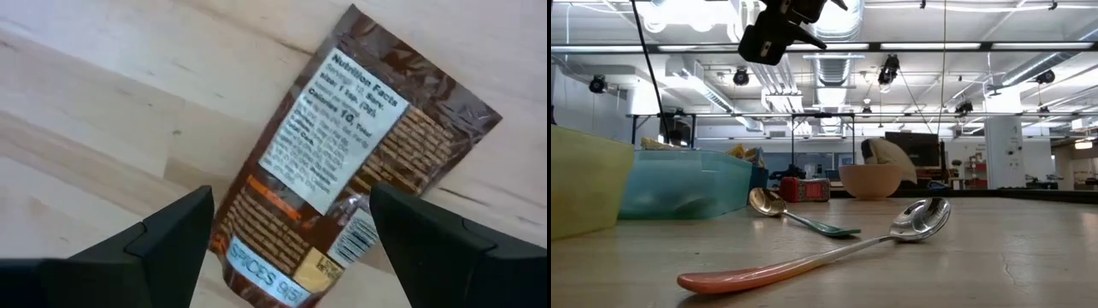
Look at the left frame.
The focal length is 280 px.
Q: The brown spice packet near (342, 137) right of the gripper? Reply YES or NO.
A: YES
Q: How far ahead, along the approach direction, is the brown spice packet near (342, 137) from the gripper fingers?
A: 0.9 in
